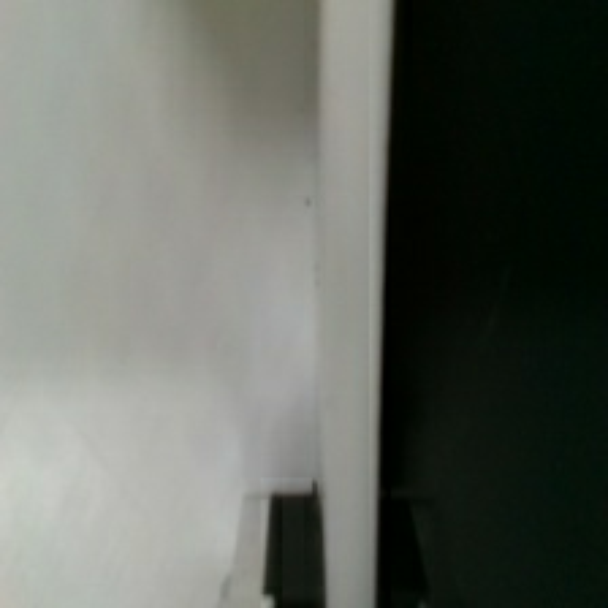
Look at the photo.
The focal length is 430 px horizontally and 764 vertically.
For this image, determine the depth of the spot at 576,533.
roughly 9.4 cm

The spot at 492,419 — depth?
roughly 8.8 cm

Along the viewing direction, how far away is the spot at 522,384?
roughly 8.6 cm

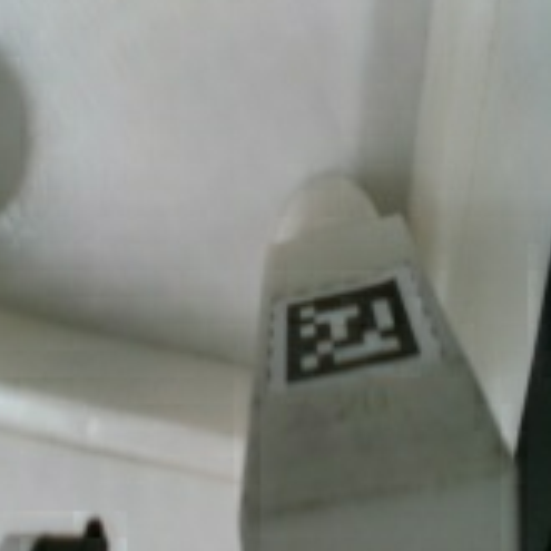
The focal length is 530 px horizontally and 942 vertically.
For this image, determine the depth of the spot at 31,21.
roughly 14.1 cm

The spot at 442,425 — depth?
roughly 6.3 cm

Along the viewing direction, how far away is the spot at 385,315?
roughly 8.5 cm

